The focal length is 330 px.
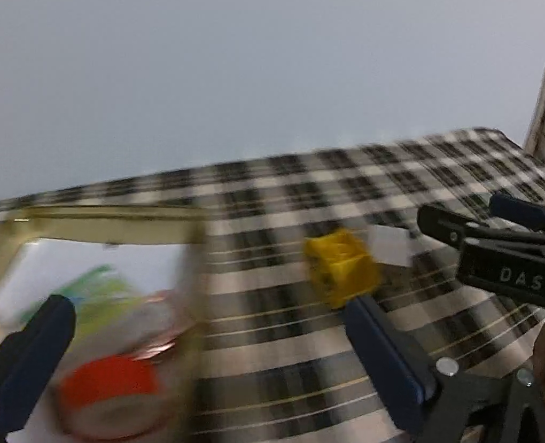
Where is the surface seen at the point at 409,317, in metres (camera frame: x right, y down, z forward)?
(0.109, 0.074, 0.233)

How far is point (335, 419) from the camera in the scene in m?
0.17

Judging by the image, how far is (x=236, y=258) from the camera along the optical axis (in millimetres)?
279

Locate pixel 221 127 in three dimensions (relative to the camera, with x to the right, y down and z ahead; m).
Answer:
(-0.060, -0.114, 0.387)

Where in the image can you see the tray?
[111,222]

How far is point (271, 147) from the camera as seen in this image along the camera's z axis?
42.4cm

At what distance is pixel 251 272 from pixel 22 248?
0.23 meters

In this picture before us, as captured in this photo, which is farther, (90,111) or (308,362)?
(90,111)

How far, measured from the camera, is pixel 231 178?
15.18 inches

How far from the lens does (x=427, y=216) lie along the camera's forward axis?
19.2cm

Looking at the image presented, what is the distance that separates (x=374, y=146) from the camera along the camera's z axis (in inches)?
18.37

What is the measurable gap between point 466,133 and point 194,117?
18.83 inches

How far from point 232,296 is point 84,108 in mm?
270

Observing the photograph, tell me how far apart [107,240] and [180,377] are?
0.15 meters

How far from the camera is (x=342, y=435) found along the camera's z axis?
16.1cm

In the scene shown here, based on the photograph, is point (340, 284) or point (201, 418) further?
point (340, 284)

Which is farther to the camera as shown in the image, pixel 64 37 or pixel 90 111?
pixel 90 111

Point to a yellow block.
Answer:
(344,272)

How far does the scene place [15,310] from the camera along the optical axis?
20.0 cm
